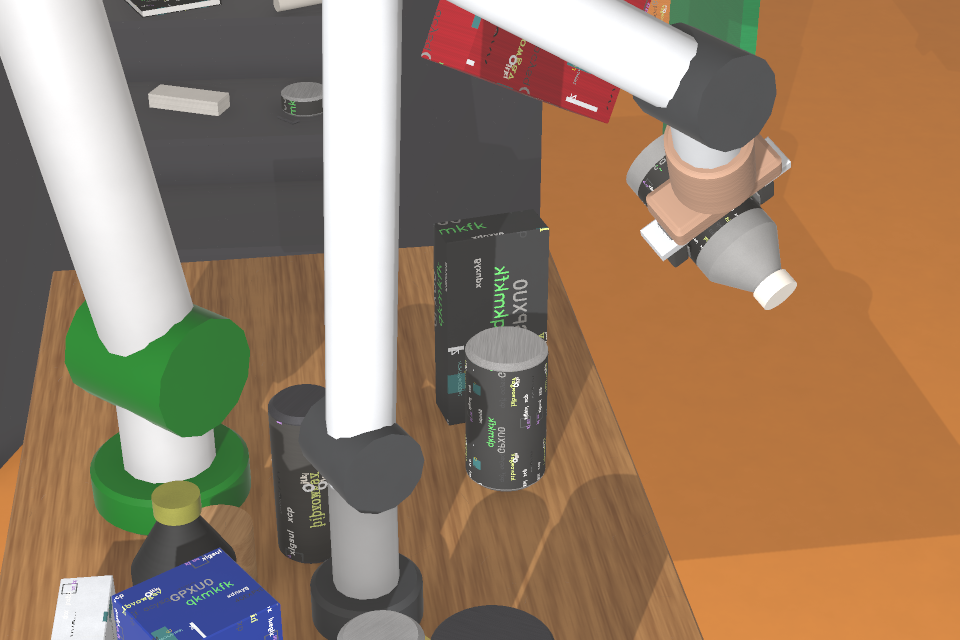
Input: From the viewpoint of this shot, is the box at pixel 484,290 under 0.6 m away?
Output: No
Input: What's the depth to the can at pixel 297,479 in metres? Tell me briefly.
Output: I'd estimate 1.20 m.
Input: Depth check: is pixel 922,244 in front of pixel 261,361 from the camera's point of view?
Output: No
Input: From this vantage point, how far off is pixel 542,450 in metres? Tell me briefly.
Output: Depth: 1.32 m.
Input: Is the distance from the camera to pixel 793,72 greater than the distance to pixel 538,356?
Output: Yes
Input: What's the depth of pixel 738,274 in this frame in metres? Tell me briefly.
Output: It's about 1.18 m away.
